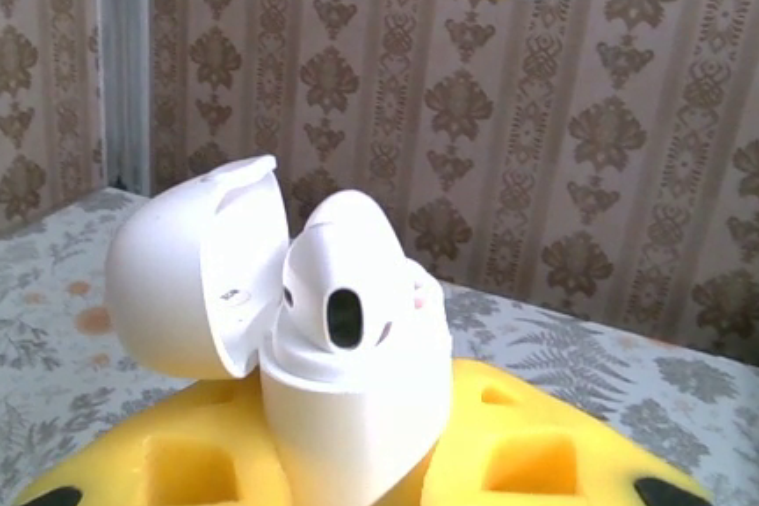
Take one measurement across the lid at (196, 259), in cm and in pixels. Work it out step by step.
True size ≈ 2.1 cm
Opposite edges: (196, 178), (196, 378)
Size in the image = 378 - 178 = 200 px
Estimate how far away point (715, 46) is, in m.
0.573
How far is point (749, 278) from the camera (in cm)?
61.5
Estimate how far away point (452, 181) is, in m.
0.702
